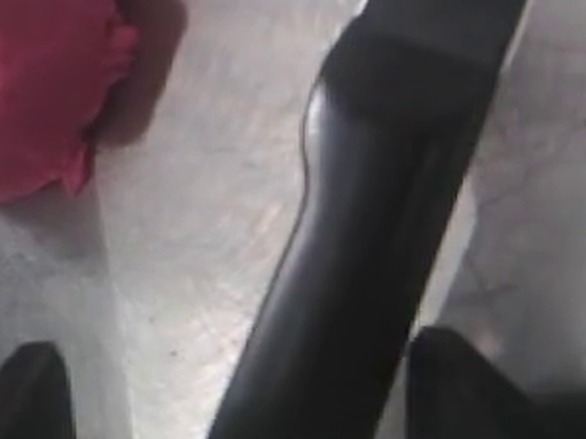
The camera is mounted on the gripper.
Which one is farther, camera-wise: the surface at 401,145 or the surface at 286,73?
the surface at 286,73
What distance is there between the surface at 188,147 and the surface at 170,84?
1.3 cm
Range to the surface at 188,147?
16.8 cm
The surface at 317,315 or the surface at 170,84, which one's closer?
the surface at 317,315
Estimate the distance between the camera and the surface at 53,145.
17.4 cm
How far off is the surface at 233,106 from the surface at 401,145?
6.3 cm
